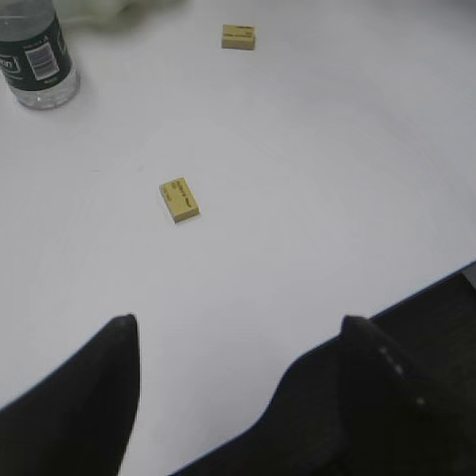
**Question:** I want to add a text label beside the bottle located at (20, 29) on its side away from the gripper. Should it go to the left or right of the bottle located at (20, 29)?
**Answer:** left

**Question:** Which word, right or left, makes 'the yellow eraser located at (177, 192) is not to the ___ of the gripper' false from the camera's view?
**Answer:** left

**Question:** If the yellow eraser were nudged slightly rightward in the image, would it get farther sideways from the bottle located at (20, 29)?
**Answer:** yes

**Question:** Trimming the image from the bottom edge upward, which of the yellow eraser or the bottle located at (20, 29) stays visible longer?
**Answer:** the bottle

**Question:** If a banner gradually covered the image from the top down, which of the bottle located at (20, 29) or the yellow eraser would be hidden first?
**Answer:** the bottle

